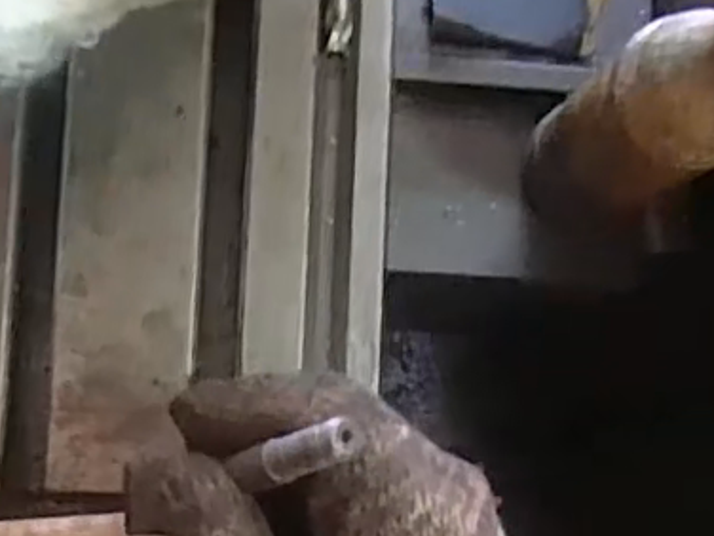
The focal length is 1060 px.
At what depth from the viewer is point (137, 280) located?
0.373 m

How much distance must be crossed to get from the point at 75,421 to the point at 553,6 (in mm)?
364

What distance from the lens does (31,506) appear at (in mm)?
383

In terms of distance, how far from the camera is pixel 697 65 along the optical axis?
16.85 inches

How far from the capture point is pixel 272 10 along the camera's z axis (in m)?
0.393

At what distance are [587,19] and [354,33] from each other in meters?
0.241

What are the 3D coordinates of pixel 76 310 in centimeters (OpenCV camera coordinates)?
(-9.8, 1.5, 36.8)

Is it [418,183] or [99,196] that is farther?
[418,183]

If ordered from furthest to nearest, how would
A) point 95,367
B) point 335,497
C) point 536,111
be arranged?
1. point 536,111
2. point 95,367
3. point 335,497

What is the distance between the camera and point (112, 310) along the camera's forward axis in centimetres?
37.0

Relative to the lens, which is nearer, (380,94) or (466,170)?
(380,94)

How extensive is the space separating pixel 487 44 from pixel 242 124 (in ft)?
0.786

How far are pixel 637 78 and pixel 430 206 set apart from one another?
16.5 cm

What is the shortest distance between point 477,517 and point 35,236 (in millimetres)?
187

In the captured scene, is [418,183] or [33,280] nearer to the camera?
[33,280]

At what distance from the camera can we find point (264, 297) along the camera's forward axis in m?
0.377

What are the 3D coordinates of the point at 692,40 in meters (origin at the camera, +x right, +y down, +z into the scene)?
(0.131, -0.088, 0.435)

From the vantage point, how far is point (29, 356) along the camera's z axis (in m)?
0.380

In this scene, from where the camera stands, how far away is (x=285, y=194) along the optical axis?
0.387 metres

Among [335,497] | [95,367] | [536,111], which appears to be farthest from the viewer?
[536,111]

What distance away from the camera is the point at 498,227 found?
59.6 cm

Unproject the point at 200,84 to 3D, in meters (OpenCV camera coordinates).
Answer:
(-0.057, -0.065, 0.387)

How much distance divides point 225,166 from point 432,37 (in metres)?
0.230
